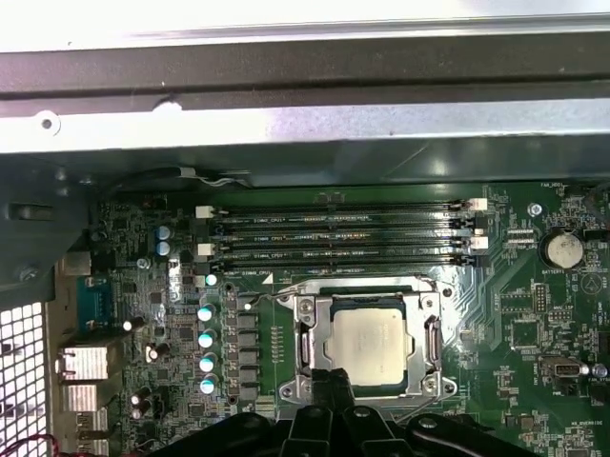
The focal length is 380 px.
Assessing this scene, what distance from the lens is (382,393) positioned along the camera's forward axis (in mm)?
213

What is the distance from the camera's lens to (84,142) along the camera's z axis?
0.231ft

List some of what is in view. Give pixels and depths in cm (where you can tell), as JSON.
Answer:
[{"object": "thin wire-like locking lever", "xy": [257, 302]}, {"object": "thin silvery cpu cover", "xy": [322, 333], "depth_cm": 21.1}]

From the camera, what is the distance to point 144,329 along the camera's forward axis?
0.720 ft

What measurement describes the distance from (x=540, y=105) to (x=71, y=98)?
87 mm

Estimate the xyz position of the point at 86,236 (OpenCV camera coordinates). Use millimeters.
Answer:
(-121, 2, 206)

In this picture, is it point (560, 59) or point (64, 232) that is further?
point (64, 232)

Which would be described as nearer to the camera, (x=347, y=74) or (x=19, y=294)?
(x=347, y=74)

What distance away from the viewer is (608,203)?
0.709 feet

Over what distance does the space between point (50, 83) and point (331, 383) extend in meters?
0.13

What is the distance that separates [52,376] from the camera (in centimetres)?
18.6

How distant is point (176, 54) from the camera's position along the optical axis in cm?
6.8

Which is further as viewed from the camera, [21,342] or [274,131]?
[21,342]

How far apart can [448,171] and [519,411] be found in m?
0.15

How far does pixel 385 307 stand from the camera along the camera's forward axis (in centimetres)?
21.0

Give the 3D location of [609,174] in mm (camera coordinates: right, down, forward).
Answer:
(169, -32, 207)

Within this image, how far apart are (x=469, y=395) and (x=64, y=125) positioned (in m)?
0.23

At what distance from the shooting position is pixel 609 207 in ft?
0.71
